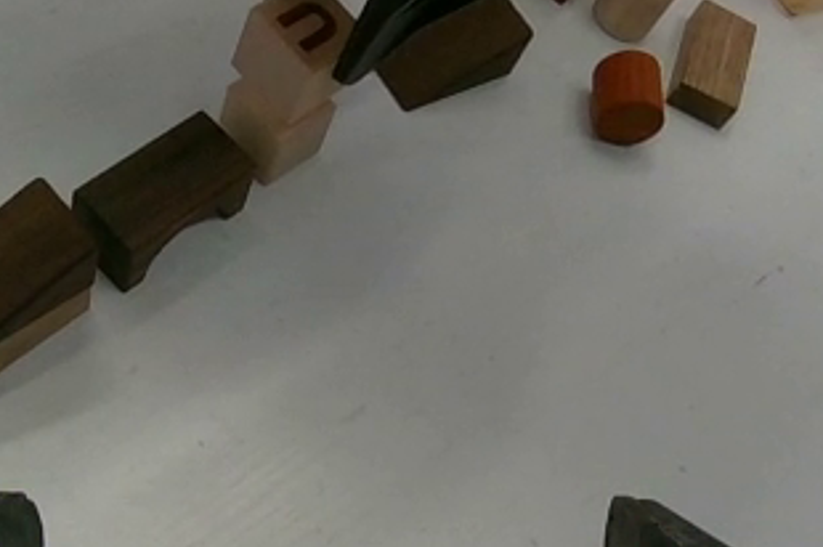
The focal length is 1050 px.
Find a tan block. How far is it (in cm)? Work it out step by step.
Location: (296, 35)
Edges: (250, 84), (346, 12)
Span in the image = sqrt((346 - 250)^2 + (84 - 12)^2) = 120 px
True span: about 4.1 cm
Depth = focal length * true span / span in the image = 1050 * 4.1 / 120 = 35.9 cm
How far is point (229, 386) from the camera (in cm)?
36.7
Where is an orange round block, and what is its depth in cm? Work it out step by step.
Location: (630, 75)
Edges: (627, 51), (627, 144)
Span in the image = 144 - 51 = 93 px
True span: about 3.9 cm
Depth = focal length * true span / span in the image = 1050 * 3.9 / 93 = 44.0 cm
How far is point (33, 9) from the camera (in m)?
0.41
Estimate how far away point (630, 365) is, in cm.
41.7
